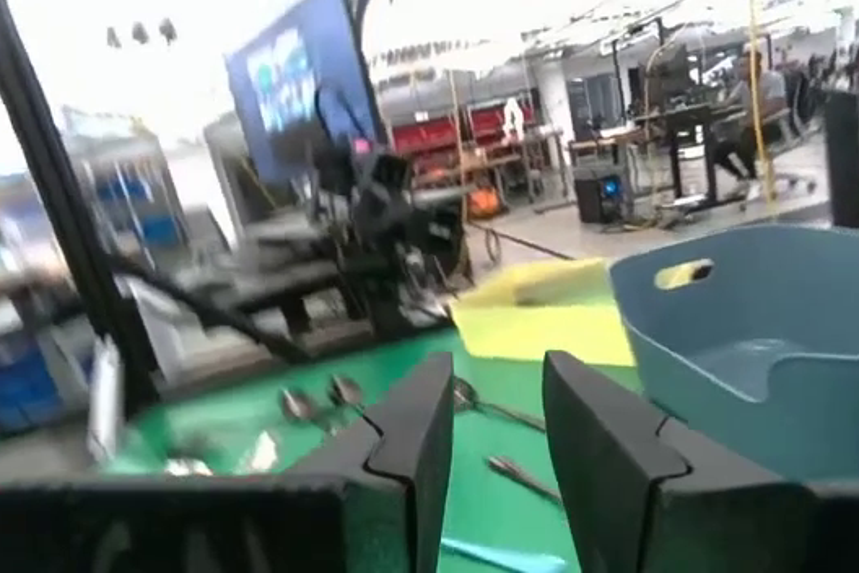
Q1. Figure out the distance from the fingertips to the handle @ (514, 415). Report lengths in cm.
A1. 38.5cm

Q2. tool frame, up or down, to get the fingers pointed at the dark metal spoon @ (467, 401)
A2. down

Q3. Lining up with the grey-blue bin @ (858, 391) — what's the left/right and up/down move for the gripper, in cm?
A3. 18.9cm right, then 8.3cm down

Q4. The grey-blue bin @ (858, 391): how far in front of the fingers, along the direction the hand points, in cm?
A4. 12.5cm

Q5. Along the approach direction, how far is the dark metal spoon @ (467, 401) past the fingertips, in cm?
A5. 35.2cm

